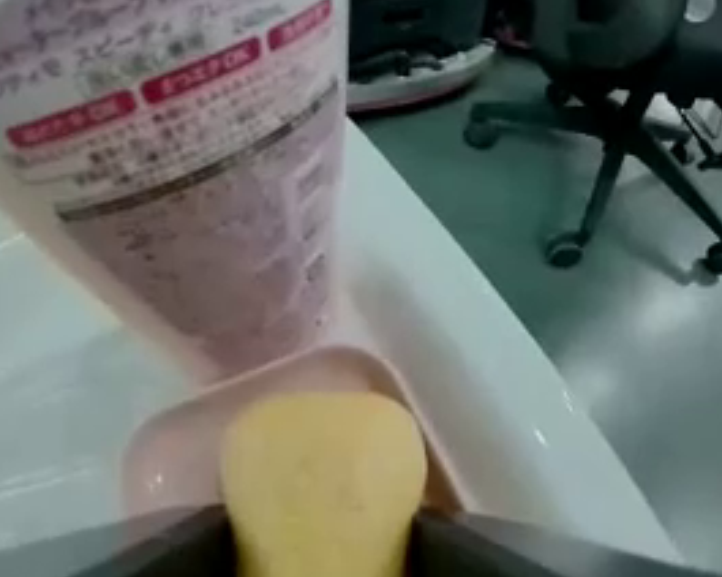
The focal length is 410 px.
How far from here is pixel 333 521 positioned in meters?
0.083

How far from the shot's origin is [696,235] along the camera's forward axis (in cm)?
86.4

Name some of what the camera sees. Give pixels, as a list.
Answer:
- pink soap dish (167, 425)

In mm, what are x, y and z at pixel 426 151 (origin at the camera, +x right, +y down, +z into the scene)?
(154, -321, 942)

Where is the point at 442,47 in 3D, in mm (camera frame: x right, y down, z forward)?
(209, -599, 951)

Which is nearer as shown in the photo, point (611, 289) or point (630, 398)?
point (630, 398)

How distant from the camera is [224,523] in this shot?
0.084 metres

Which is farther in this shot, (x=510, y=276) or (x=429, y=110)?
(x=429, y=110)

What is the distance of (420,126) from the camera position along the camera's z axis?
3.235 feet

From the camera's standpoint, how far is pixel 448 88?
100.7 cm

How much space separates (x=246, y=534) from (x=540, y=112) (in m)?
0.997

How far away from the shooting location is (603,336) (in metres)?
0.727

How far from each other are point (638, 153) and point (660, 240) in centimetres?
20.7

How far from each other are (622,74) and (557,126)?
363 mm

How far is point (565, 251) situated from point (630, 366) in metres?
0.251

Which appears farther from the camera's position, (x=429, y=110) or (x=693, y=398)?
(x=429, y=110)

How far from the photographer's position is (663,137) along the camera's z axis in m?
0.898

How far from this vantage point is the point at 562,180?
91.3 centimetres
